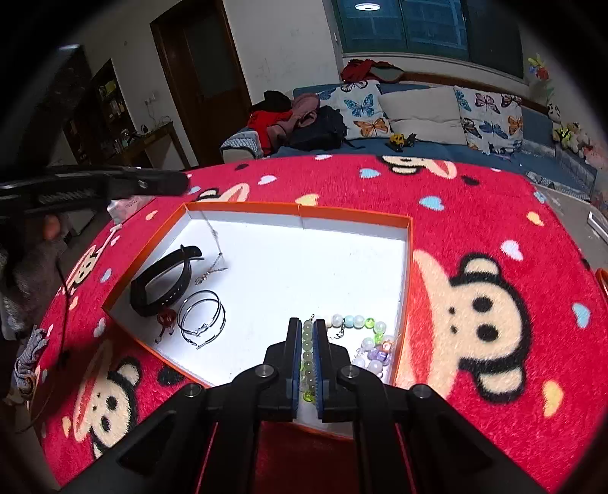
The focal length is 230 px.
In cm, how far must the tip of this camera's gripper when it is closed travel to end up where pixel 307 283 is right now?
8.4

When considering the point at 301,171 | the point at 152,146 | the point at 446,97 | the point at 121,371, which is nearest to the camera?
the point at 121,371

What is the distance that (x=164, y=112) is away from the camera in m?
1.864

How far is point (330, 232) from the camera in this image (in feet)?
0.821

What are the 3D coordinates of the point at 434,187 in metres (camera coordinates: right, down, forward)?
(0.180, -0.103, 0.276)

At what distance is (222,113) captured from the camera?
2016mm

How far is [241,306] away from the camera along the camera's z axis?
20.6cm

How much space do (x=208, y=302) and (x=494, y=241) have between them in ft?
1.021

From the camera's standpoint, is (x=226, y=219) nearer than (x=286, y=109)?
Yes

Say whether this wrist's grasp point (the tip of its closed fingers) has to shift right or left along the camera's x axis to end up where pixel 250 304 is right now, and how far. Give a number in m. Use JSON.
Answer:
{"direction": "left", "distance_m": 0.050}

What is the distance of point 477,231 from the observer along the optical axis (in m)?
0.209

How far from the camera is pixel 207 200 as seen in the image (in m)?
0.371

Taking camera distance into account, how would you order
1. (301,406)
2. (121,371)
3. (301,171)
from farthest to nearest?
(301,171), (121,371), (301,406)

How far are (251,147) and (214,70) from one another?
1563 millimetres

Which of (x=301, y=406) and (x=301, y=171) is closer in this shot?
(x=301, y=406)

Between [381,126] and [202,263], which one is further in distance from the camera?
[381,126]

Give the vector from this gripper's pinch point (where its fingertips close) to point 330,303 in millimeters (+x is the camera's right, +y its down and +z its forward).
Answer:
(21, -2, 63)

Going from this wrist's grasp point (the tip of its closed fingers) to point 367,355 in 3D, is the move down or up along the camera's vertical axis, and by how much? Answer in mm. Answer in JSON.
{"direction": "down", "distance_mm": 29}

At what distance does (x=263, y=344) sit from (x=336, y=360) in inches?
4.01

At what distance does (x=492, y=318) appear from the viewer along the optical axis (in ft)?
0.471

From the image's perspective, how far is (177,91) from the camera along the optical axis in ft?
5.467

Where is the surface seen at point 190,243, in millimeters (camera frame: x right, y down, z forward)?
(-151, -25, 284)

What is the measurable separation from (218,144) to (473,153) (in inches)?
97.73

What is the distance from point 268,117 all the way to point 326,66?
78.4 centimetres

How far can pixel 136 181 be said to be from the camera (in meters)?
0.117

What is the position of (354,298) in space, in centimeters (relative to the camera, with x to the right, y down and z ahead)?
(4.2, 3.0, 19.1)

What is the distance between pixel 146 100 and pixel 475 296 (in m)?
3.169
